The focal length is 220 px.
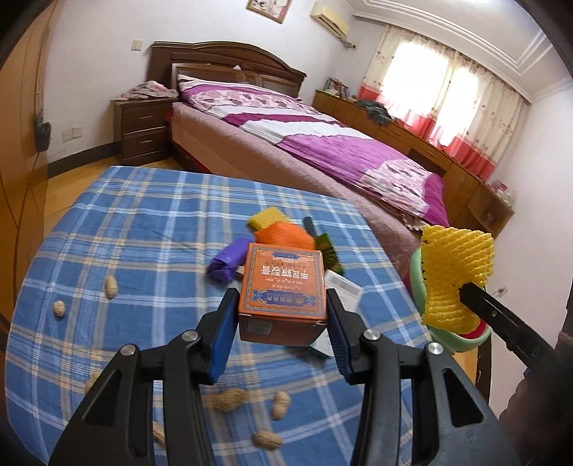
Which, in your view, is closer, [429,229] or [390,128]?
[429,229]

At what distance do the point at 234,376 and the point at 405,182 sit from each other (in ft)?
4.048

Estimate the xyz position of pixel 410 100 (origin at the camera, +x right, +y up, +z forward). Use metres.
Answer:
(1.903, 2.040, 2.424)

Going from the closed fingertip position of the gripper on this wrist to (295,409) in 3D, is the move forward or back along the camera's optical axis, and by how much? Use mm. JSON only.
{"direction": "forward", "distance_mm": 28}

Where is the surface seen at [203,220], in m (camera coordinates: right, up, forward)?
(-0.120, 0.025, 0.314)

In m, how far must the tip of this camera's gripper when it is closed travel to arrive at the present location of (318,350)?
0.110

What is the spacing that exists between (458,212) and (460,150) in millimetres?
1014

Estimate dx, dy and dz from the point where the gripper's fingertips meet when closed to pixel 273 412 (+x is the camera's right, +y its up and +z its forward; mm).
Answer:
(-9, -121, 20)

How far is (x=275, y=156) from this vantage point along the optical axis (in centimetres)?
94.2

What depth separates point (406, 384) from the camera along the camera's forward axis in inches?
7.71

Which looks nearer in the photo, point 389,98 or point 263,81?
point 263,81

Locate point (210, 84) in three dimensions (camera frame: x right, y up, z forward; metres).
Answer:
(-0.619, 1.276, 1.448)

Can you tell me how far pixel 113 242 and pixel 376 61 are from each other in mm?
3858

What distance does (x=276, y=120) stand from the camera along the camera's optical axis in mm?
1336

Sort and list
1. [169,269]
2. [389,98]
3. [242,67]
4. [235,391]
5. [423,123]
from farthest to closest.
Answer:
[389,98] > [423,123] > [242,67] > [169,269] > [235,391]

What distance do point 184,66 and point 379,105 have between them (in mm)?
2660

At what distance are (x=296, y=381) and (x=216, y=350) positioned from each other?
151mm

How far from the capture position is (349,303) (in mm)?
227

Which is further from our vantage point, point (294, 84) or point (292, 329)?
point (294, 84)

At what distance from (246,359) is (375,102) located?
355.1 centimetres

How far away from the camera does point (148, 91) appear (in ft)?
3.654

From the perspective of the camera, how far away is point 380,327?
259mm

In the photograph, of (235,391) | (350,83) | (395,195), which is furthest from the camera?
(350,83)

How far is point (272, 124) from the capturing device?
1.164 meters

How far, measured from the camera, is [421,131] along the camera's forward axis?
2.473 meters

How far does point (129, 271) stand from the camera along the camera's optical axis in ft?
0.686

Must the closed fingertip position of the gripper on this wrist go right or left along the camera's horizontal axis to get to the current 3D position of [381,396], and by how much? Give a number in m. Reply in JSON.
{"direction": "right", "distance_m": 0.028}
